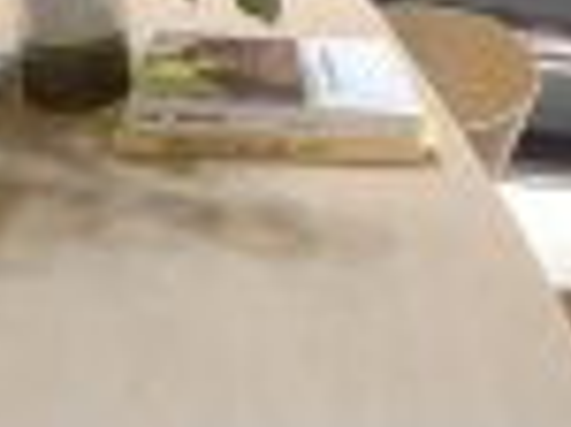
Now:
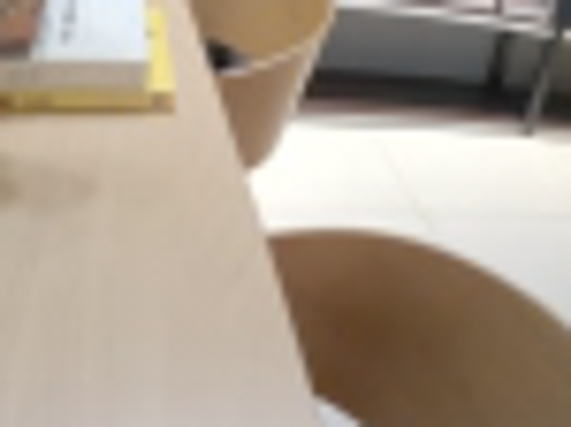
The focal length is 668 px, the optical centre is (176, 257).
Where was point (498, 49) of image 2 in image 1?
out of view
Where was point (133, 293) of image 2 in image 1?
[458, 345]
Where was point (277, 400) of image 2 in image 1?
out of view
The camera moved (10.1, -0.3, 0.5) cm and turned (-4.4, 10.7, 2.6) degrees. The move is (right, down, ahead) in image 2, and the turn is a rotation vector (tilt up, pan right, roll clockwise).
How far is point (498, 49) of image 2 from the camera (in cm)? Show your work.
Match in image 1: out of view, so can't triangulate
Depth: about 217.8 cm
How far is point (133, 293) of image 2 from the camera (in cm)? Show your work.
Match in image 1: (458, 345)
Lens distortion: too large to triangulate
Depth: about 32.0 cm
